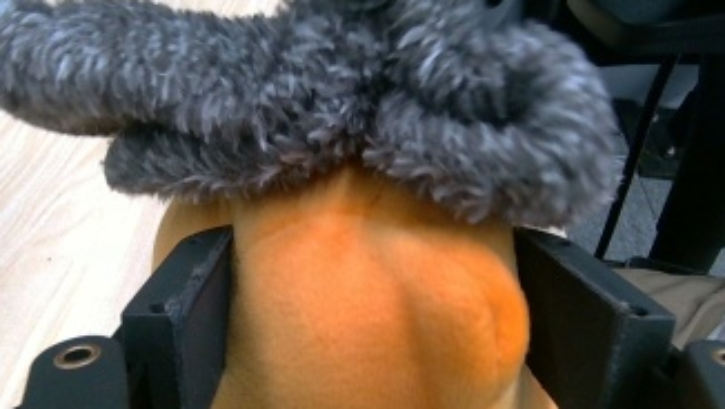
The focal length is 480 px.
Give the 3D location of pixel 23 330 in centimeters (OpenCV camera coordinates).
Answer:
(-14.1, 5.2, 18.7)

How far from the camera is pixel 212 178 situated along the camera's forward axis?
79mm

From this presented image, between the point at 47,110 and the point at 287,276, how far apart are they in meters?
0.06

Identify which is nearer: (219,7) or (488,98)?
(488,98)

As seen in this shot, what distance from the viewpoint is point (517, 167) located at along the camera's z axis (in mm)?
69

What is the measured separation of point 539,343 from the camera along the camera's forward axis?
87mm

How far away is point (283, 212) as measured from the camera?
83 mm

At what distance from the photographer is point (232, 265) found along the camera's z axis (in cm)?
8.6

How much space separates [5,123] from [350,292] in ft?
0.99

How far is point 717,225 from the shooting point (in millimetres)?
450

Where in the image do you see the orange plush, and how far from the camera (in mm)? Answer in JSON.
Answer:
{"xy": [381, 330], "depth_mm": 73}

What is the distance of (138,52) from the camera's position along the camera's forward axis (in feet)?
0.28

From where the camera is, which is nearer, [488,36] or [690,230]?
[488,36]

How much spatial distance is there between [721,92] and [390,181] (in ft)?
1.33

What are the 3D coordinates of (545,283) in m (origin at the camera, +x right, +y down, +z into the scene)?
(0.032, 0.014, 0.087)

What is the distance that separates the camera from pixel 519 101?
0.233ft

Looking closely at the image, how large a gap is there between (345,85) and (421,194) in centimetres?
2.0

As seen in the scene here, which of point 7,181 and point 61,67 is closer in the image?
point 61,67
